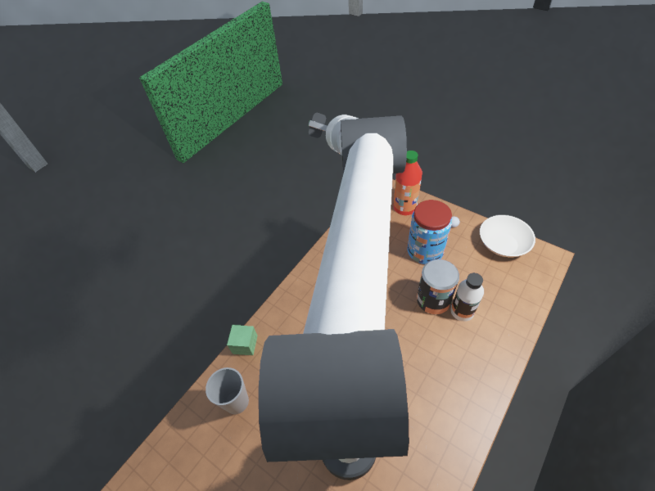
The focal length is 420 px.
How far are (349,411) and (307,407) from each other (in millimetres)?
24

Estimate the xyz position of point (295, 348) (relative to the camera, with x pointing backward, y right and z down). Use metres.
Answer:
(-0.257, -0.019, 0.063)

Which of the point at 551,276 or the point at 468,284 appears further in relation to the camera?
the point at 551,276

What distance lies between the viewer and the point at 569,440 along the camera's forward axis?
1.146 meters

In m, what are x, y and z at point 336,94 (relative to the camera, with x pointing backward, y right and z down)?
(-2.529, 0.057, -0.913)

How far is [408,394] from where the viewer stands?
0.807 meters

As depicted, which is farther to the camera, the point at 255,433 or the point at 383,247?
the point at 255,433

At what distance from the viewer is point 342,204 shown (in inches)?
16.37

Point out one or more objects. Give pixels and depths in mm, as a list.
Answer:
- cup (227, 390): 813 mm
- can (437, 286): 822 mm
- block (242, 340): 850 mm
- bottle (467, 297): 822 mm

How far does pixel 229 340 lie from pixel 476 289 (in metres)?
0.501

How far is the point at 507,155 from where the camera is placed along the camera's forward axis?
2110mm

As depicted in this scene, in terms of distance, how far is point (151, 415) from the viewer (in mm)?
1438

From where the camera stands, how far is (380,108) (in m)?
2.416

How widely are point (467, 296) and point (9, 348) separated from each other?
1744 millimetres

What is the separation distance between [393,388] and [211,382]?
1.985ft

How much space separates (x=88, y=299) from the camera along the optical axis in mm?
1743

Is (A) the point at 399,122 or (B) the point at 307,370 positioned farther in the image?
(A) the point at 399,122

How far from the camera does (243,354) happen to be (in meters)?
0.878
